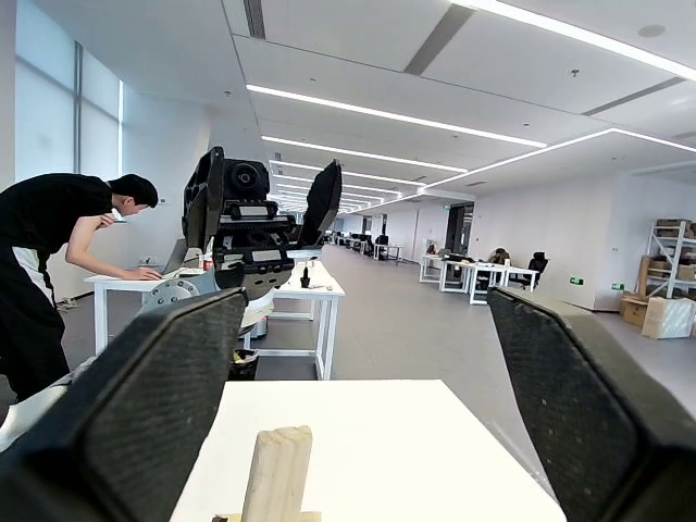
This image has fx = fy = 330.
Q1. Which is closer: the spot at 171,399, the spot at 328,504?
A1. The spot at 171,399.

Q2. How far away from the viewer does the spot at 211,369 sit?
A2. 8.1 cm.

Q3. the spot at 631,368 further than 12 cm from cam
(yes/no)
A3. No.

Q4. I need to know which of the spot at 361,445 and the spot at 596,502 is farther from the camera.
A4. The spot at 361,445.

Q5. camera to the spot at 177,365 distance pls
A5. 6.8 cm.

